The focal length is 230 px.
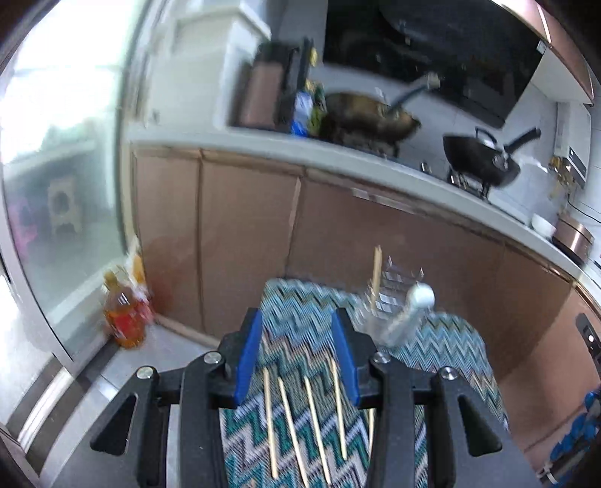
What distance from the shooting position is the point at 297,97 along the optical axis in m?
0.46

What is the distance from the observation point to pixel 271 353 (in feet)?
1.25

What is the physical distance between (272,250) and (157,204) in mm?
379

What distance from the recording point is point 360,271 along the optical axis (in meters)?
0.56

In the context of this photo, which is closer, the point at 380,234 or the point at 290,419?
the point at 290,419

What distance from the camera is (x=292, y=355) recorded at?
0.39 metres

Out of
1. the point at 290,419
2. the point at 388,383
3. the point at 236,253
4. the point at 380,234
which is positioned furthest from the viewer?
the point at 236,253

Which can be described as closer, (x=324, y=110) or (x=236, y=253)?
(x=236, y=253)

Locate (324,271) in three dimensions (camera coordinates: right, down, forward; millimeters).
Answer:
(60, 70, 584)

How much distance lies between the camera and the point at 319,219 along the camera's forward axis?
527mm

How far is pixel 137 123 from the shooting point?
0.49m

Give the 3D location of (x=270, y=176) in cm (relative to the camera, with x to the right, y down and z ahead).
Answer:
(-6.7, -15.2, 50.1)

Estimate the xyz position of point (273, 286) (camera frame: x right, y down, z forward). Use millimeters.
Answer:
(-67, 104, 562)

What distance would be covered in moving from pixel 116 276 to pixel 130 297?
99mm

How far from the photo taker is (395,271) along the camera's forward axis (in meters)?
0.55

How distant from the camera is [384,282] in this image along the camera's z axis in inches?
17.70

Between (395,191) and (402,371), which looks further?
(395,191)

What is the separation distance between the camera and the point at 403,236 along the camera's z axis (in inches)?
19.80

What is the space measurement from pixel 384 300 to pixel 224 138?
494 millimetres

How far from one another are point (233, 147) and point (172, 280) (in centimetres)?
50.7

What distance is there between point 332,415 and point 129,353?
876mm

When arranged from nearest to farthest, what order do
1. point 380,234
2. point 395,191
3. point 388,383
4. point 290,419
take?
1. point 388,383
2. point 290,419
3. point 395,191
4. point 380,234

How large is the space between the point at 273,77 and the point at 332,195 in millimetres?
323
